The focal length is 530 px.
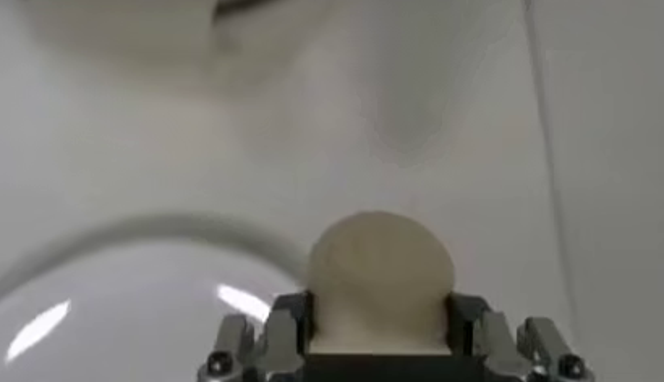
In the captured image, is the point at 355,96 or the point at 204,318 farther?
the point at 355,96

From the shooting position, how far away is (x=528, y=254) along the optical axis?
46.5cm

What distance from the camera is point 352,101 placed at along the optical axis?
464 millimetres

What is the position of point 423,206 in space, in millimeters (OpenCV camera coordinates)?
(80, 13, 459)

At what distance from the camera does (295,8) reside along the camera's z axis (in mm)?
472

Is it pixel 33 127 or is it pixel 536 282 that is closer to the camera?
pixel 33 127

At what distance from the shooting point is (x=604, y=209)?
1.582 feet

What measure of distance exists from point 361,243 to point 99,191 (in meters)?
0.27

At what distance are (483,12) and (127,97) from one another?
1.094 ft

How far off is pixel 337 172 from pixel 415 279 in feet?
0.78

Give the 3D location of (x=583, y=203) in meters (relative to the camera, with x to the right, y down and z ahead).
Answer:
(0.233, 0.011, 0.479)

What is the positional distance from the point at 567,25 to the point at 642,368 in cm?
32.8

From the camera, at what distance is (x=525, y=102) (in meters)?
0.49

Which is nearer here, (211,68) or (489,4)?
(211,68)

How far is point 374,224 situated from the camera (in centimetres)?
23.3

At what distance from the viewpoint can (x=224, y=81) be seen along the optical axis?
44.8cm

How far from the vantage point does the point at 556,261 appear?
469mm
